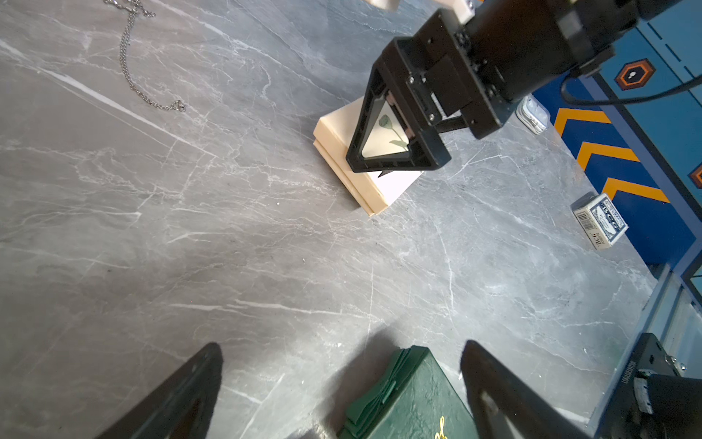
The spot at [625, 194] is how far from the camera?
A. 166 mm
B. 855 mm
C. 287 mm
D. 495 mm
D
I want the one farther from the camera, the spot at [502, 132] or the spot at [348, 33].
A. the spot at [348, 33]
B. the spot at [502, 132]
B
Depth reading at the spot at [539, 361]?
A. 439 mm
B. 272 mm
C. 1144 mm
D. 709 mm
B
